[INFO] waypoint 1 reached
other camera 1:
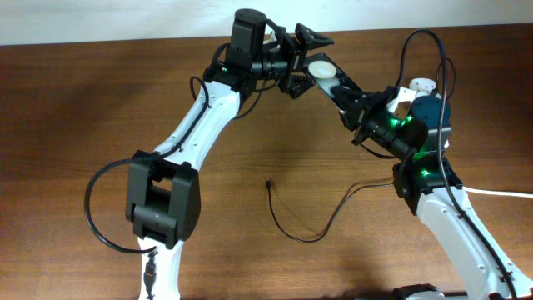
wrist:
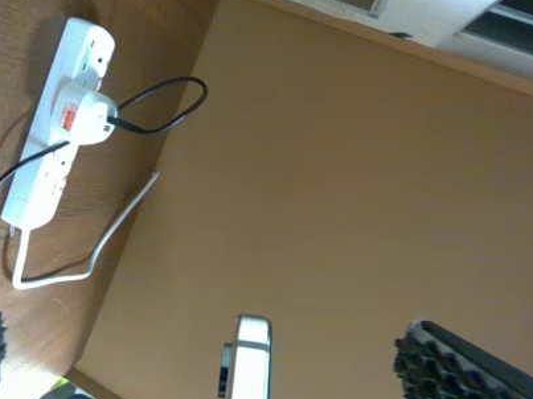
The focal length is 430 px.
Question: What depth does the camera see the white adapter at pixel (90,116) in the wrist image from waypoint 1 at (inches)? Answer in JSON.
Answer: {"answer_in": 14}

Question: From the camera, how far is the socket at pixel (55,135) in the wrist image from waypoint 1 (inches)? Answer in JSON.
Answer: {"answer_in": 15}

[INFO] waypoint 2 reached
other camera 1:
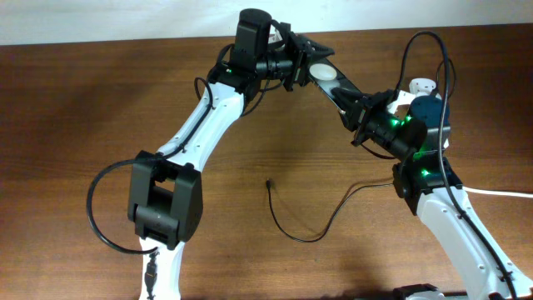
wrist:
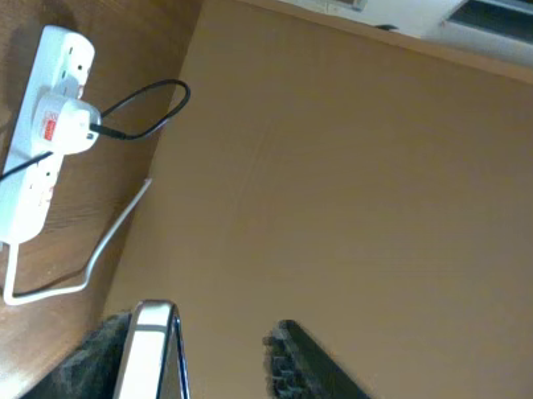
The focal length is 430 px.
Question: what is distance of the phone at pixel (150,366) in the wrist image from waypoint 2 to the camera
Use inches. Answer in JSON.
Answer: {"answer_in": 3}

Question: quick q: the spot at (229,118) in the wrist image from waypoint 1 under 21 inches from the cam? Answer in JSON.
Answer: {"answer": false}

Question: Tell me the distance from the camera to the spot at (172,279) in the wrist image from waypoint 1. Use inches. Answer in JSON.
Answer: {"answer_in": 32}

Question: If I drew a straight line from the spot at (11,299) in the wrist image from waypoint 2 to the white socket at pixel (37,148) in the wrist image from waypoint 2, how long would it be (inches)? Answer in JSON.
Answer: {"answer_in": 8}

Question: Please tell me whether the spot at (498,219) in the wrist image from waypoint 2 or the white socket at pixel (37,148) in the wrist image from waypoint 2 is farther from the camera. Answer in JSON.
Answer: {"answer": "spot at (498,219) in the wrist image from waypoint 2"}

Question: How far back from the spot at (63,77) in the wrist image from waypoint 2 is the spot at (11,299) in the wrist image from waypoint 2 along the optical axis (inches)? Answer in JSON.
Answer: {"answer_in": 3}

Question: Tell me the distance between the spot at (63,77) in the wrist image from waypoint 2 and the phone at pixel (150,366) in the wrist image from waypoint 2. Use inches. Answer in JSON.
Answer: {"answer_in": 14}

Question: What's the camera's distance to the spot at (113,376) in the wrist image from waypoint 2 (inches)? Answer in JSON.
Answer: {"answer_in": 3}

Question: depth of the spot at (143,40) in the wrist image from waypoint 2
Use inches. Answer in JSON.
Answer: {"answer_in": 22}

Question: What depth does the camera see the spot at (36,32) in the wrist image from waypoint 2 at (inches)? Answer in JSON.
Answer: {"answer_in": 14}

